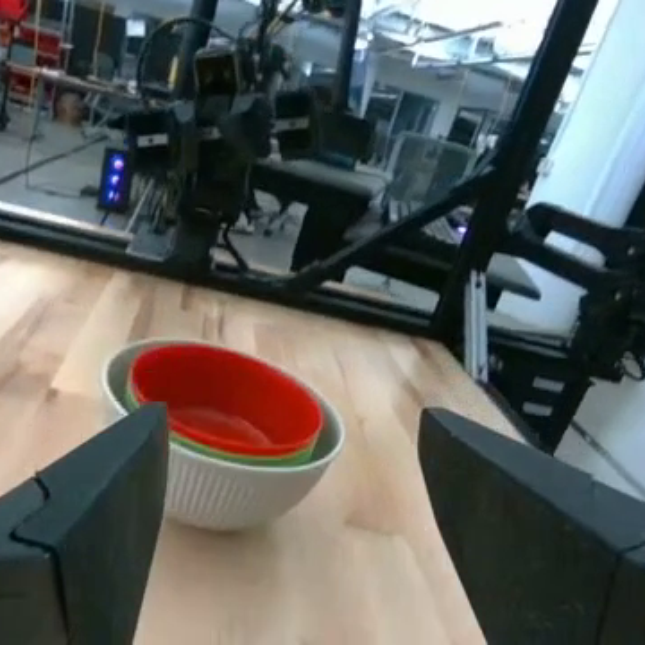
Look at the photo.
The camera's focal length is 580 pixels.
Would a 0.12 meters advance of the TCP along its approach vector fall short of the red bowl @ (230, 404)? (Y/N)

Y

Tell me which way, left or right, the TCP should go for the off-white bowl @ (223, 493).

left

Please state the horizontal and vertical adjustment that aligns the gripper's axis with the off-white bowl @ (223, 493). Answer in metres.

left 0.020, then down 0.115

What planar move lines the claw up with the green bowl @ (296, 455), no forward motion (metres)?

right 0.018, then down 0.115

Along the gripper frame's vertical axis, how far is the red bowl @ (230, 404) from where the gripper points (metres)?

down 0.129

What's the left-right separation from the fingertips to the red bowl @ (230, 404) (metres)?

left 0.020

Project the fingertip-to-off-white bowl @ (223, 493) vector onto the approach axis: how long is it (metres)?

0.141

